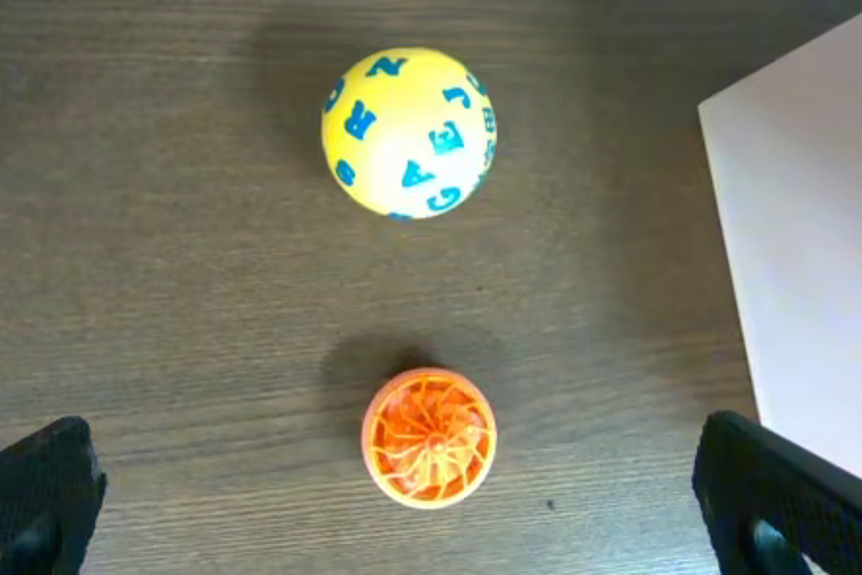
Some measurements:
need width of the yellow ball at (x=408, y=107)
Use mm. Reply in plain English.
The physical width of the yellow ball at (x=408, y=107) comes out to 63 millimeters.
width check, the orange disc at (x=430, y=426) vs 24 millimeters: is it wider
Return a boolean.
true
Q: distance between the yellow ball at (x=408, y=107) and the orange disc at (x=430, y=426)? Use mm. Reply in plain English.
The orange disc at (x=430, y=426) lies at a distance from the yellow ball at (x=408, y=107) of about 118 millimeters.
